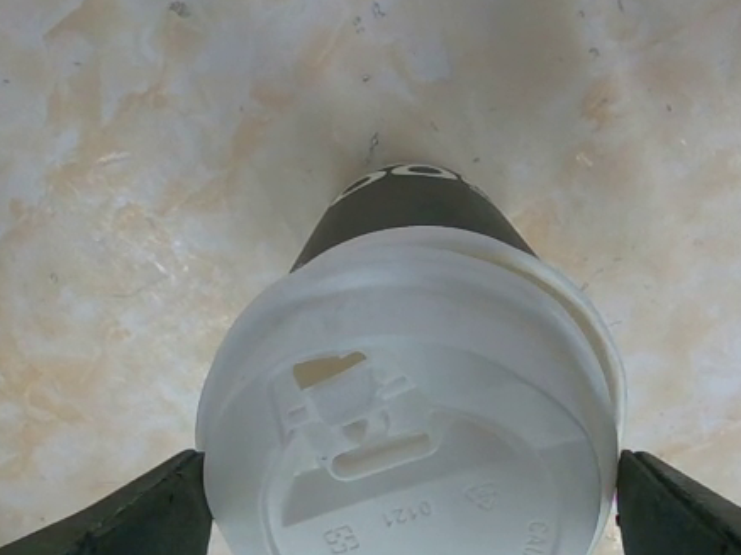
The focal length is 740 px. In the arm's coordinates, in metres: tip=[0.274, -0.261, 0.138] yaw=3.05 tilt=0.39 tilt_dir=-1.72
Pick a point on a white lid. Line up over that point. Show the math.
White lid: at (409, 409)
Where the gripper would land: (413, 470)
Offset right in the picture ≈ -0.002 m
Offset up in the picture ≈ 0.021 m
Picture right, in the arm's axes = (cos(yaw), sin(yaw)) = (cos(3.05), sin(3.05)) = (-0.996, 0.091)
Picture up, in the arm's axes = (-sin(yaw), cos(yaw)) = (-0.091, -0.996)
Move = offset right × picture right + offset up × picture up = -0.002 × (-0.996, 0.091) + 0.021 × (-0.091, -0.996) = (0.000, -0.021) m
Target = tip + move = (0.274, -0.261) + (0.000, -0.021) = (0.274, -0.282) m
Length of the move = √(0.000² + (-0.021)²) = 0.021 m
Lined up before the move (within 0.02 m)? 0.021 ≥ 0.02, so no
